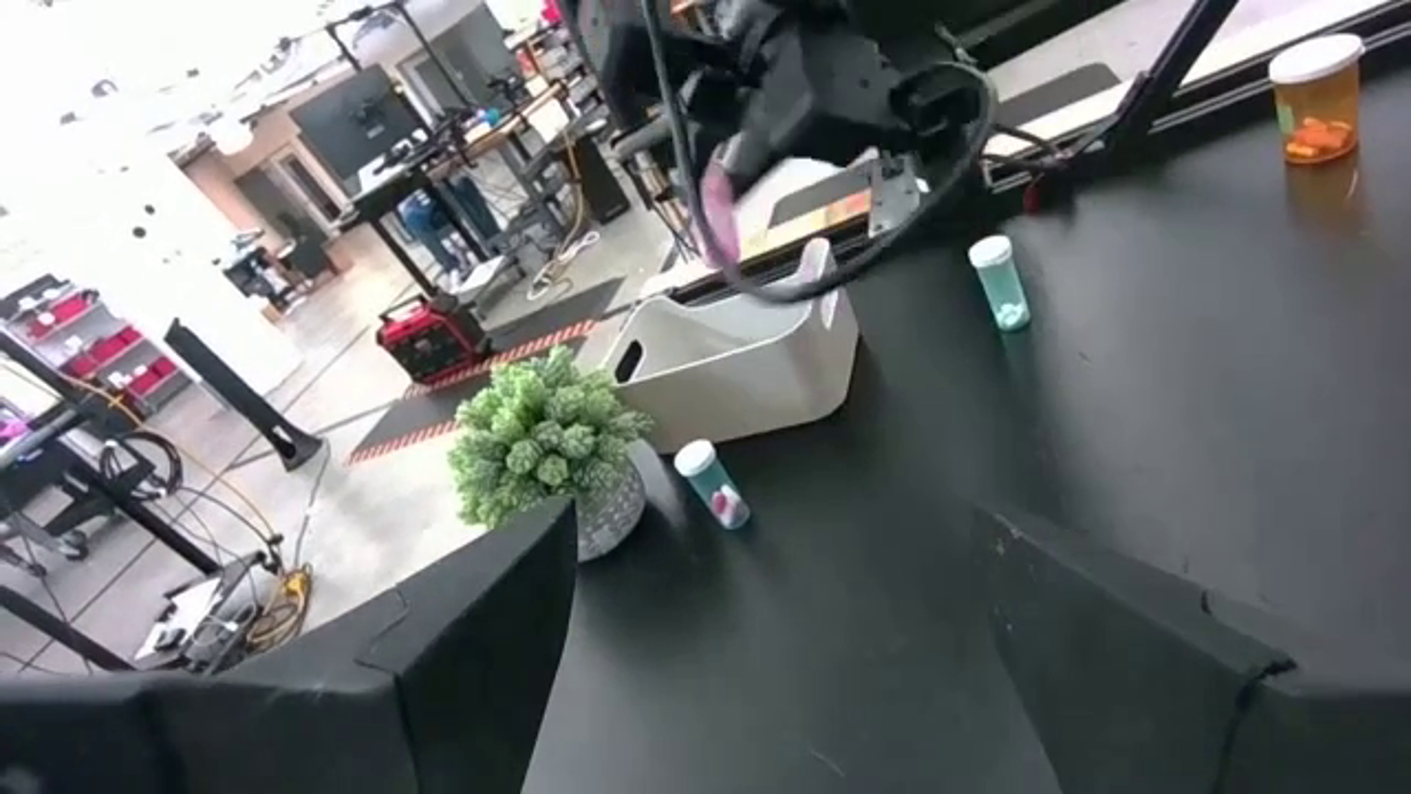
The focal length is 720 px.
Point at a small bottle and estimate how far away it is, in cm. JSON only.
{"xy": [993, 252], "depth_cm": 46.7}
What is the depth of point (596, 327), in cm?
318.5
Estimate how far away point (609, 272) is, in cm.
366.8
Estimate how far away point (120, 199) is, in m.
4.127
